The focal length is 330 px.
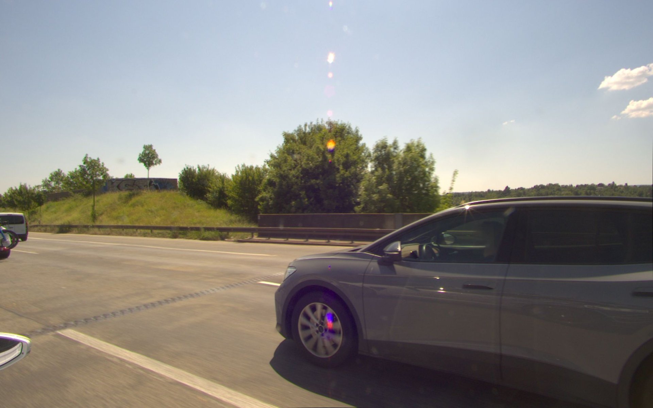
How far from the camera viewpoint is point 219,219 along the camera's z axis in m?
29.9

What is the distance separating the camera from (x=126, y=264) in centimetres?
1021

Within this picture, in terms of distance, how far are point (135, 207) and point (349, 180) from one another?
25.5 m

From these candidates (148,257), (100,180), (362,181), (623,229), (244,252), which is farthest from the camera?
(100,180)

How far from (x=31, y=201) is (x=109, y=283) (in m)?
60.2

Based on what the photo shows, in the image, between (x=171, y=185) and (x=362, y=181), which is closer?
(x=362, y=181)

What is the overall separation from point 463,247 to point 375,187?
55.2 ft

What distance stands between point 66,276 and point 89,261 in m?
2.94

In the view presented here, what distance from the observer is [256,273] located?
838 cm

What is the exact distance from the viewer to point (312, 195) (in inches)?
858

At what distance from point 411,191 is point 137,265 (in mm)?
14246

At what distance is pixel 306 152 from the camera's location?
21.9 metres

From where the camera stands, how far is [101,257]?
1186 centimetres

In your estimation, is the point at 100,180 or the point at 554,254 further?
the point at 100,180

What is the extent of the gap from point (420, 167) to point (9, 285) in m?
17.9

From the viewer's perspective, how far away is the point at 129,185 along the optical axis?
154ft

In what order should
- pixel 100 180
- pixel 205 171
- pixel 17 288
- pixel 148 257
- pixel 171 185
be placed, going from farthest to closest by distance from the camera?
pixel 171 185, pixel 205 171, pixel 100 180, pixel 148 257, pixel 17 288

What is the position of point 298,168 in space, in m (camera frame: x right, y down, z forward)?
(-1.87, -2.63, 21.94)

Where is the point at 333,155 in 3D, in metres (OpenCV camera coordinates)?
(0.44, -3.49, 22.32)

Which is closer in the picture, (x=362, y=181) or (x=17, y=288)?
(x=17, y=288)

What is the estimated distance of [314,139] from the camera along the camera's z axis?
21576 mm

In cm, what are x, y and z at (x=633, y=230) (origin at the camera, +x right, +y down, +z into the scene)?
(205, 13, 223)

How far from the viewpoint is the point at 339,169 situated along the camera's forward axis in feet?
75.5
